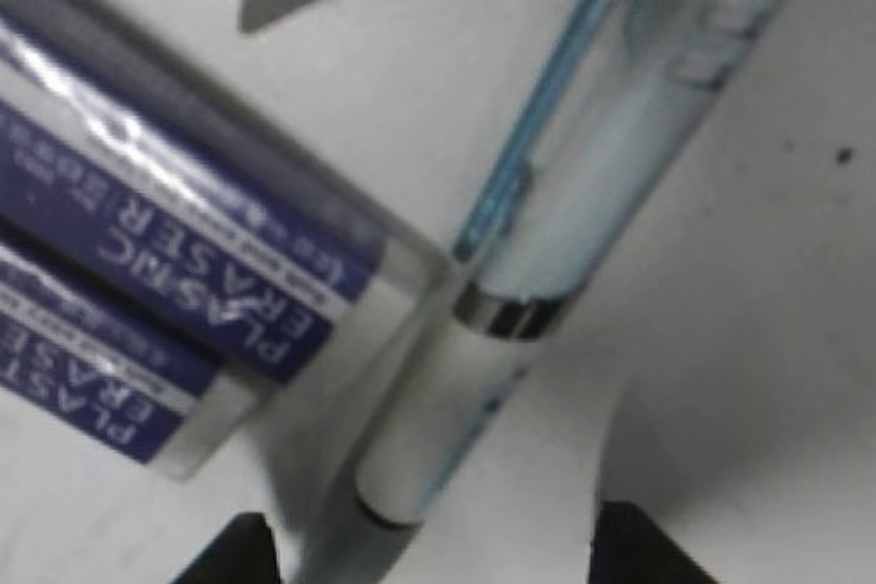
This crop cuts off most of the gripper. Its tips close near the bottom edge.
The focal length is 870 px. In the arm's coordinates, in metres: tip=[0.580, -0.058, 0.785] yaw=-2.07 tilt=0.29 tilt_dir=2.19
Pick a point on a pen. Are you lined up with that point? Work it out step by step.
Pen: pixel (566, 234)
Spot straight below the gripper: (439, 546)
Offset right in the picture ~ 0.013 m
Offset up in the picture ~ 0.050 m
Picture right, in the arm's axes = (cos(yaw), sin(yaw)) = (cos(-2.07), sin(-2.07)) = (-0.479, -0.878)
Picture up, in the arm's axes = (-sin(yaw), cos(yaw)) = (0.878, -0.479)
Move = offset right * picture right + offset up * picture up = 0.013 * (-0.479, -0.878) + 0.050 * (0.878, -0.479) = (0.038, -0.035) m
Goal = tip + move = (0.580, -0.058) + (0.038, -0.035) = (0.618, -0.093) m
Distance to move = sqrt(0.038**2 + (-0.035)**2) = 0.052 m
Lined up (within 0.02 m)? 0.052 >= 0.02, so no
